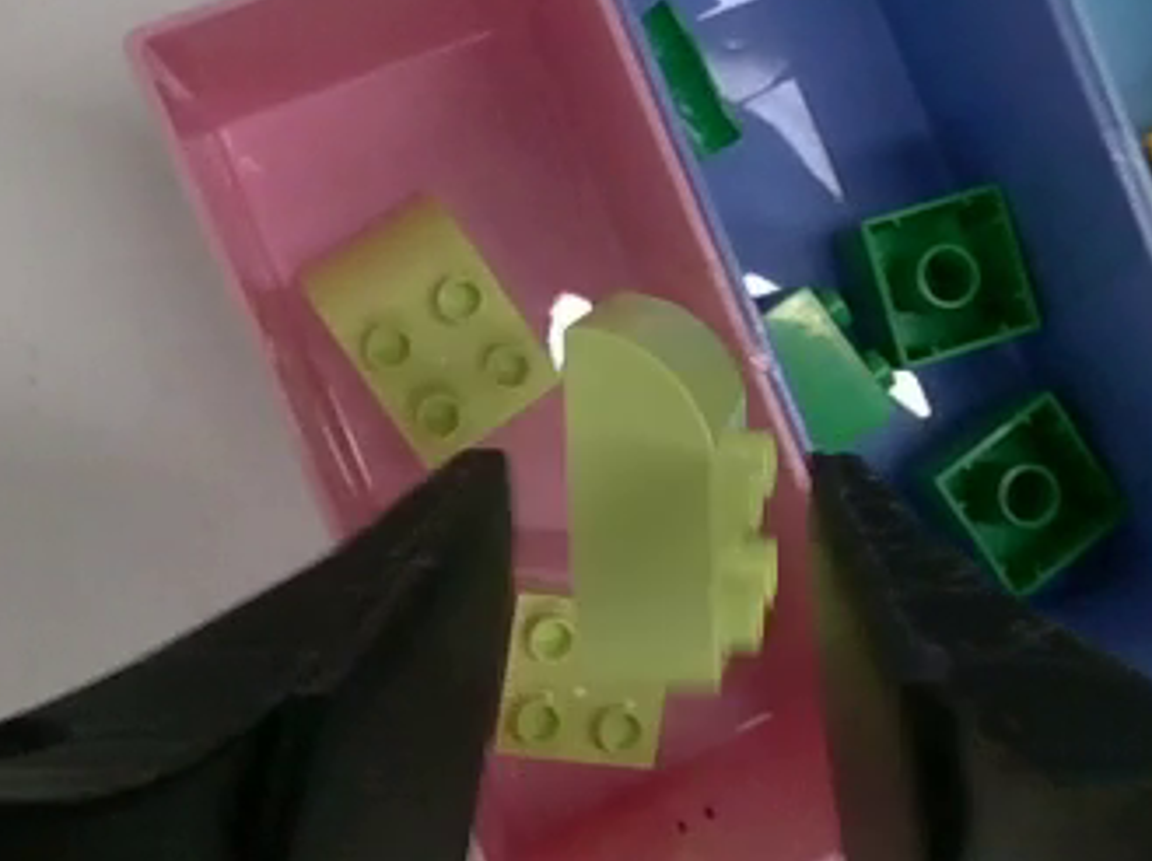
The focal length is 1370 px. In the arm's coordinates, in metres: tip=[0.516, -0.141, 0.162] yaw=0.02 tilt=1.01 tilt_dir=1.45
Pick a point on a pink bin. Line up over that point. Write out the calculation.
Pink bin: at (456, 68)
Where the gripper would land: (649, 483)
Offset right in the picture ≈ -0.017 m
Offset up in the picture ≈ 0.085 m
Picture right, in the arm's axes = (cos(yaw), sin(yaw)) = (cos(0.02), sin(0.02)) = (1.000, 0.020)
Picture up, in the arm's axes = (-sin(yaw), cos(yaw)) = (-0.020, 1.000)
Move = offset right * picture right + offset up * picture up = -0.017 * (1.000, 0.020) + 0.085 * (-0.020, 1.000) = (-0.019, 0.085) m
Target = tip + move = (0.516, -0.141) + (-0.019, 0.085) = (0.497, -0.056) m
Length of the move = sqrt((-0.019)^2 + 0.085^2) = 0.087 m
Lined up to begin with (within 0.02 m)? 0.087 >= 0.02, so no
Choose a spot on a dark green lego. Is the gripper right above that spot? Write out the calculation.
Dark green lego: at (1024, 488)
Where the gripper would land: (649, 483)
Offset right in the picture ≈ 0.100 m
Offset up in the picture ≈ -0.003 m
Picture right, in the arm's axes = (cos(yaw), sin(yaw)) = (cos(0.02), sin(0.02)) = (1.000, 0.020)
Picture up, in the arm's axes = (-sin(yaw), cos(yaw)) = (-0.020, 1.000)
Move = offset right * picture right + offset up * picture up = 0.100 * (1.000, 0.020) + (-0.003) * (-0.020, 1.000) = (0.100, -0.001) m
Target = tip + move = (0.516, -0.141) + (0.100, -0.001) = (0.616, -0.142) m
Length of the move = sqrt(0.100^2 + (-0.001)^2) = 0.100 m
Lined up (within 0.02 m)? 0.100 >= 0.02, so no
